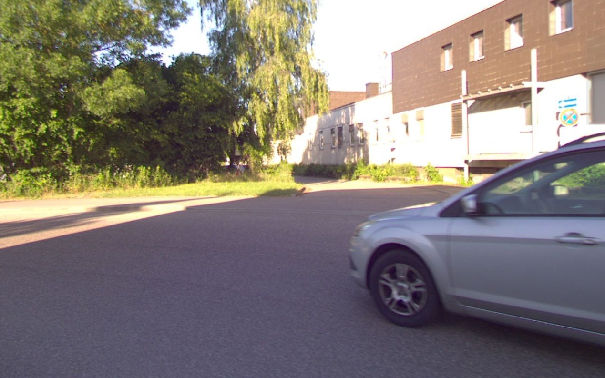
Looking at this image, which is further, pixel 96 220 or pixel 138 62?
pixel 138 62

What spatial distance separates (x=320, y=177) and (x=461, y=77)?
1996 centimetres

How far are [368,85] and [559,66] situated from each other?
2545 cm

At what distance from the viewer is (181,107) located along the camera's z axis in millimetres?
22138

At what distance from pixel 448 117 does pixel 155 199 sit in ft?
48.3

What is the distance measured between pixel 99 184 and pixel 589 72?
18576 mm

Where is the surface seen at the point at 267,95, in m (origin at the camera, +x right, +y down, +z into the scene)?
(-2.12, -5.49, 28.35)

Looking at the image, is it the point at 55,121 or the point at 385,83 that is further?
the point at 385,83

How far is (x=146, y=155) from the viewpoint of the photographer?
22.1 metres

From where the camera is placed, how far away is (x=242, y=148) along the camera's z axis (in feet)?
85.7

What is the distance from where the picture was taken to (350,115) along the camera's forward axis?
35499mm

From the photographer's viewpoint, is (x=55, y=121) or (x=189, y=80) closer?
(x=55, y=121)

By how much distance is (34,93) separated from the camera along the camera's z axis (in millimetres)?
15517

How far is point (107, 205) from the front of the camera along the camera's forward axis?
13.9 meters

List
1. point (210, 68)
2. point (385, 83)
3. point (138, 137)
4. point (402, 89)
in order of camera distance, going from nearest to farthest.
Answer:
point (138, 137)
point (210, 68)
point (402, 89)
point (385, 83)

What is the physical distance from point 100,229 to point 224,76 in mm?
16589

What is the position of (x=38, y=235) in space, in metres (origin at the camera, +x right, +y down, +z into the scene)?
(-5.24, 0.90, 9.38)

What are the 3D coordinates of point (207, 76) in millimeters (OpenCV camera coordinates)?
(-4592, -5261, 22620)

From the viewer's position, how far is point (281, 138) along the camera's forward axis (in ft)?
92.5

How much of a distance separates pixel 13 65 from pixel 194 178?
33.1 ft

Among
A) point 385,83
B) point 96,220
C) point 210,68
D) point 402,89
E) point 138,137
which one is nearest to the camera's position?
point 96,220

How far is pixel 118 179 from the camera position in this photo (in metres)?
20.0

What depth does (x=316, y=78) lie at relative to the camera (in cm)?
2535
